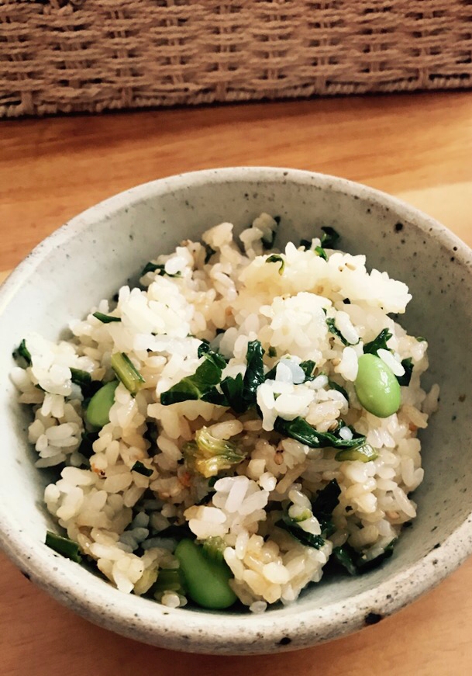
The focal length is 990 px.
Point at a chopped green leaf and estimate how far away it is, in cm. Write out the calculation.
Position in the image: (315, 435)
Edge pixels: (273, 424), (363, 445)
Size in the image = sqrt((363 - 273)^2 + (445 - 424)^2) = 92 px
Real size: about 1.9 cm
Depth = focal length * real size / size in the image = 990 * 1.9 / 92 = 20.4 cm
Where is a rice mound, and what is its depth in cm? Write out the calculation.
Position in the image: (266, 453)
Edge pixels: (46, 494), (424, 341)
Size in the image = sqrt((424 - 46)^2 + (494 - 341)^2) = 408 px
Real size: about 8.8 cm
Depth = focal length * real size / size in the image = 990 * 8.8 / 408 = 21.4 cm
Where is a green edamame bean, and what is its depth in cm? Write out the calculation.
Position in the image: (204, 577)
Edge pixels: (180, 541), (226, 607)
Size in the image = sqrt((226 - 180)^2 + (607 - 541)^2) = 80 px
Real size: about 1.6 cm
Depth = focal length * real size / size in the image = 990 * 1.6 / 80 = 19.8 cm
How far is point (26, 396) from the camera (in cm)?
22.1
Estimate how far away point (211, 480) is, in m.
0.207
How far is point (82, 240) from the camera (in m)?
0.234
